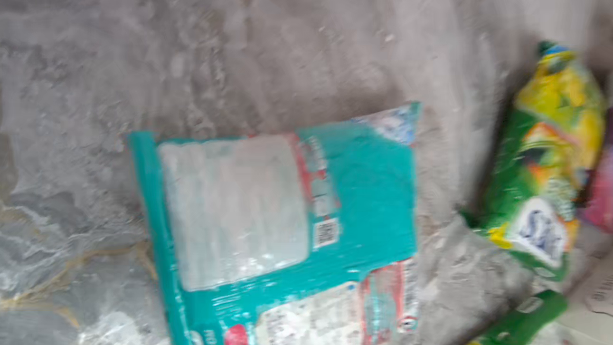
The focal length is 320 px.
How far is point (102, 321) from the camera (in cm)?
14.4
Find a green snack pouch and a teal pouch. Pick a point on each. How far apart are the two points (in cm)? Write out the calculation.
Green snack pouch: pixel (551, 143), depth ≈ 21.5 cm
Teal pouch: pixel (282, 216), depth ≈ 14.0 cm
Gap across the image ≈ 18.6 cm
Depth gap = 21.5 − 14.0 = 7.5 cm
Distance = √(gap across the image² + depth gap²) = √(18.6² + 7.5²) = 20.1 cm
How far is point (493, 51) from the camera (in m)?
0.226
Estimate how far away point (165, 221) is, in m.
0.126
